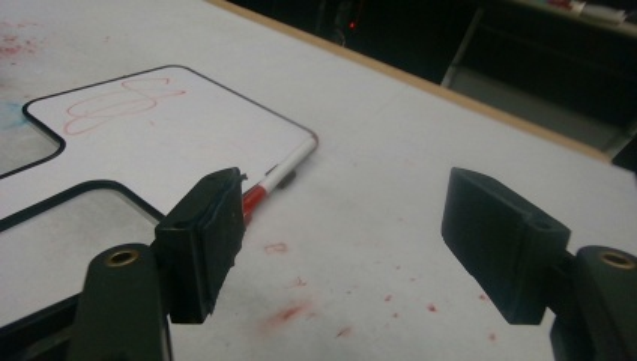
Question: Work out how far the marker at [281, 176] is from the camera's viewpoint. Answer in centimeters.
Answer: 25.4

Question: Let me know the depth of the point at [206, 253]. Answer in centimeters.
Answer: 7.1

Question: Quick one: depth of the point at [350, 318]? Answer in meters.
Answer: 0.181

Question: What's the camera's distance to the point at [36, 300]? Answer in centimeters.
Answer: 15.8

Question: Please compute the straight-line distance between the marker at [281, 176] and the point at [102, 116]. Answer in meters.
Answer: 0.161

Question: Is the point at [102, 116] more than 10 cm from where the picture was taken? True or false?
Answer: True.

